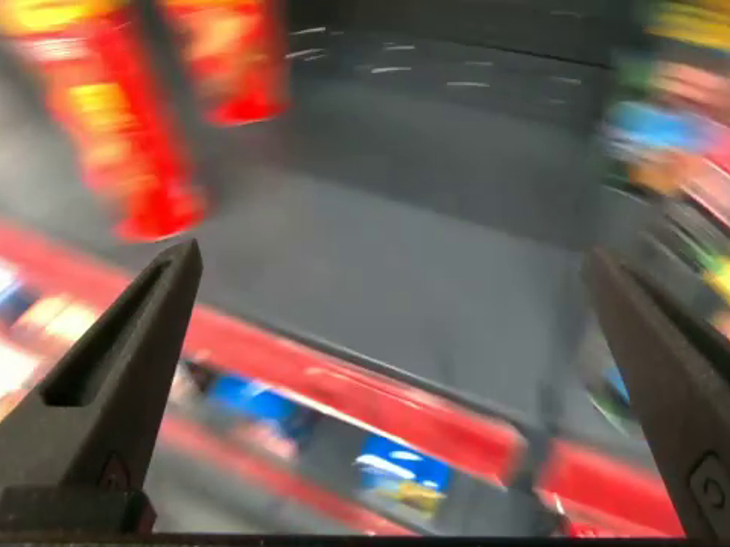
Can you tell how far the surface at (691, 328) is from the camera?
About 9.4 centimetres from the camera.
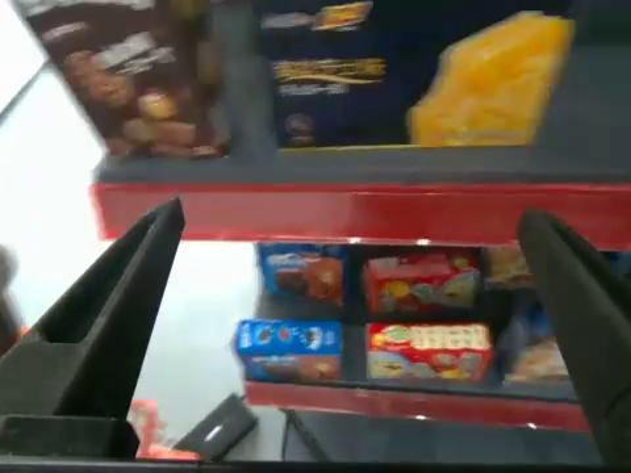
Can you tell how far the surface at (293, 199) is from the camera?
About 26.0 centimetres from the camera.
